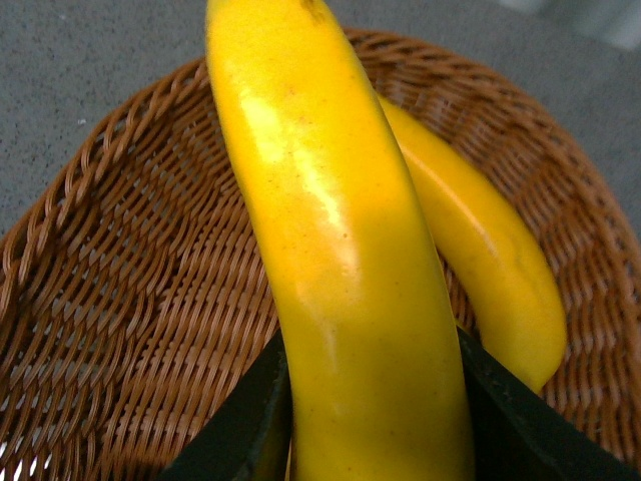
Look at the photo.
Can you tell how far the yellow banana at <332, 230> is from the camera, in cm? 7.2 centimeters
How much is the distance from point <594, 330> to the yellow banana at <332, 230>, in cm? 16.9 centimeters
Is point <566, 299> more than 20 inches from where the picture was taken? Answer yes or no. No
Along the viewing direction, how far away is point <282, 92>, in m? 0.077 meters
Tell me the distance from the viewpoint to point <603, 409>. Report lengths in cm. 16.5 centimeters
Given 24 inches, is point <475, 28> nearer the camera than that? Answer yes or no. Yes
